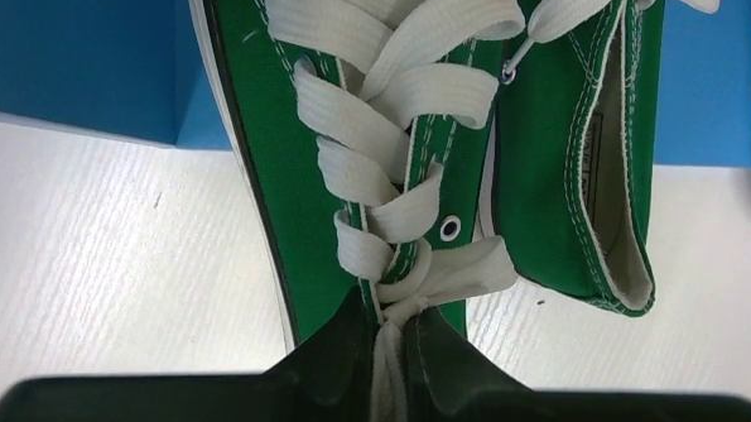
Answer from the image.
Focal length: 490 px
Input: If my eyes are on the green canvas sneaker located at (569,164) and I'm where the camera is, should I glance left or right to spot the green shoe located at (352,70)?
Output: left
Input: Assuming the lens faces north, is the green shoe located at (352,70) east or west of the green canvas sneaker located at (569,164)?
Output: west
